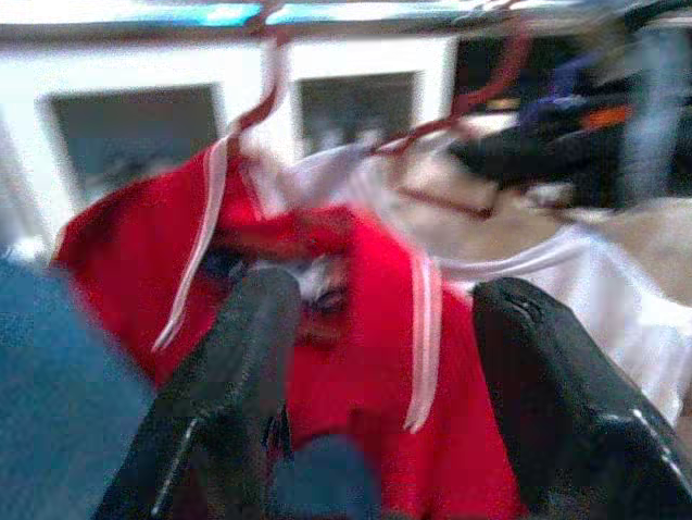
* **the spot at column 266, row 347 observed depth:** 7.2 centimeters
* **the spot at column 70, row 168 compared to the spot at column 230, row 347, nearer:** the spot at column 230, row 347
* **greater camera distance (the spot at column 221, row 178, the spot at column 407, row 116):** the spot at column 407, row 116
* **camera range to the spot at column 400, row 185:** 33.8 centimeters
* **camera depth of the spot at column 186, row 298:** 25.2 centimeters
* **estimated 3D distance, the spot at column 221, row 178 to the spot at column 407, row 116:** 70.6 centimeters
